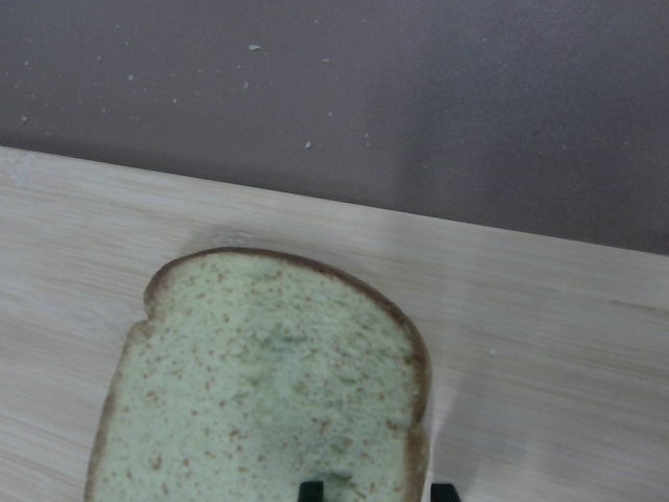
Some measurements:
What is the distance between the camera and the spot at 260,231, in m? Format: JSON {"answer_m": 0.187}
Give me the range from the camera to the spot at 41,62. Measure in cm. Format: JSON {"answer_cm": 24.0}
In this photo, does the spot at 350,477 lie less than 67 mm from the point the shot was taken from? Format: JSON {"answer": false}
